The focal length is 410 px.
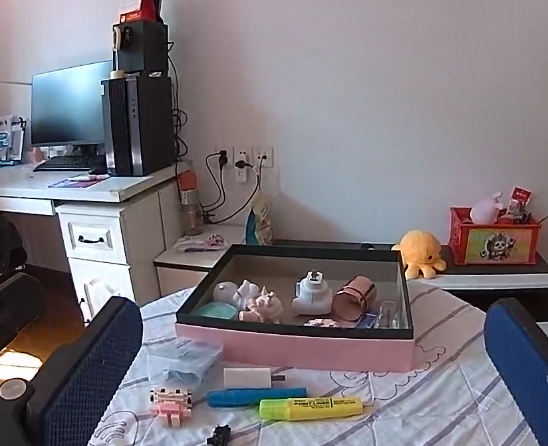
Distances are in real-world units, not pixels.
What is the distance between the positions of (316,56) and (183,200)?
30.84 inches

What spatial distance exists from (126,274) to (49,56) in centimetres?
131.6

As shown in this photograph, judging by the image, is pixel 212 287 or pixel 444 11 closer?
pixel 212 287

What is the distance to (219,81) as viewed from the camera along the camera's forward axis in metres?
1.621

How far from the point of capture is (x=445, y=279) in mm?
1292

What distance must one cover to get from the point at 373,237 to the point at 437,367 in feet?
4.104

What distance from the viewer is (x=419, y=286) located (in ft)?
2.040

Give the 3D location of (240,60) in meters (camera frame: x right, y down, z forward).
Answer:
(-0.145, -0.655, 1.578)

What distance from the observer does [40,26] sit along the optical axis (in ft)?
5.806

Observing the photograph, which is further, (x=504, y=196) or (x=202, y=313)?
(x=504, y=196)

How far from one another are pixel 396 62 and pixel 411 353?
130.4cm

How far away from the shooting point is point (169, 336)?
524 mm

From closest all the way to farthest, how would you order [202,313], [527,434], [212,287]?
1. [527,434]
2. [202,313]
3. [212,287]

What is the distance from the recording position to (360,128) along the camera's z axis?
1.543m

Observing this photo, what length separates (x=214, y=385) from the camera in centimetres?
42.9

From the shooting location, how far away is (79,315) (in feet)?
6.060

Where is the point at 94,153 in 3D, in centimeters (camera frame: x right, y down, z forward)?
(-83.5, -30.4, 175.4)
